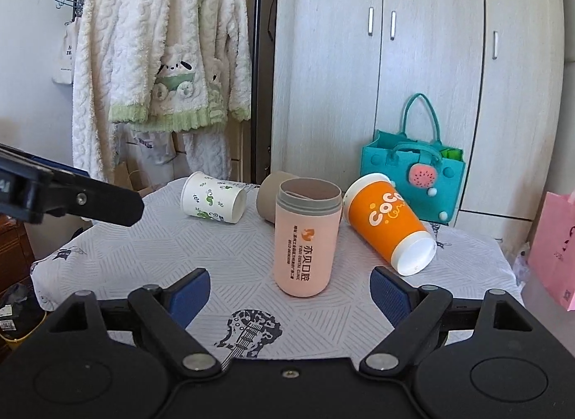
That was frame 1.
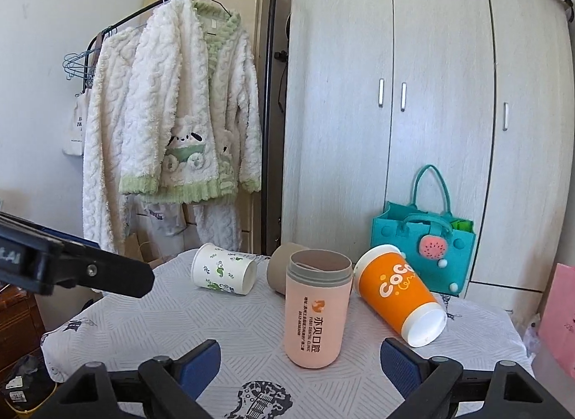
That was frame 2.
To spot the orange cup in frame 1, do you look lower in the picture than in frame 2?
no

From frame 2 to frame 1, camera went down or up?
down

